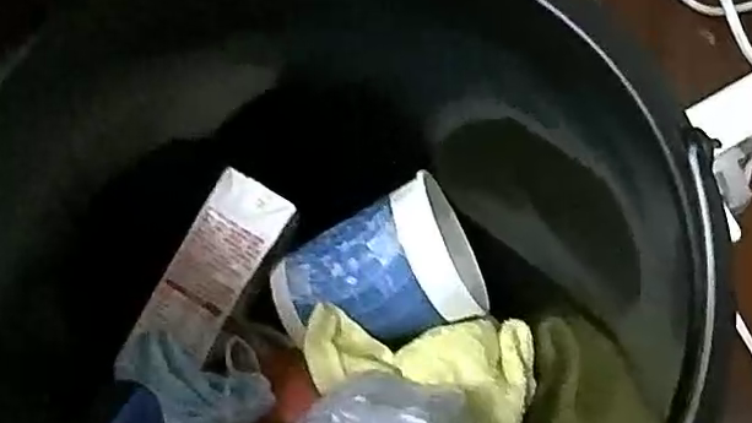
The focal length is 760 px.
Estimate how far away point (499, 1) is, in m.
0.245
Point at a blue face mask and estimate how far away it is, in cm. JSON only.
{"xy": [199, 392], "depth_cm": 28.9}
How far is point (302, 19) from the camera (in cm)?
27.5
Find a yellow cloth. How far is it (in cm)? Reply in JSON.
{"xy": [463, 356], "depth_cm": 32.3}
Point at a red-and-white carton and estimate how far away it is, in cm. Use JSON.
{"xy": [230, 245], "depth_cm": 32.5}
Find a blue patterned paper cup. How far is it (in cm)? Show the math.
Pixel: (377, 270)
Edges: (284, 326), (467, 235)
Span in the image = sqrt((467 - 284)^2 + (326 - 235)^2) = 204 px
True span: about 9.2 cm
Distance from the camera = focal length * true span / span in the image = 760 * 9.2 / 204 = 34.3 cm
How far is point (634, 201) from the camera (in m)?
0.243
